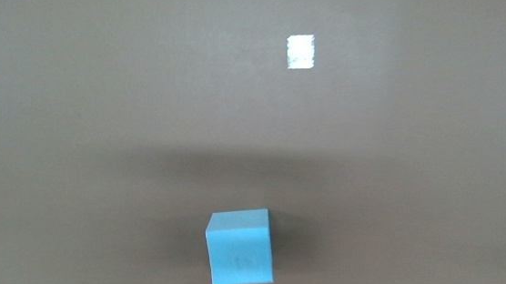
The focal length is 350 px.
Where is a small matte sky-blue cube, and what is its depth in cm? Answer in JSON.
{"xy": [237, 234], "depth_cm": 34.0}
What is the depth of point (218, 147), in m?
0.375
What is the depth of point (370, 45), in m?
0.350
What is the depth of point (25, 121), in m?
0.363
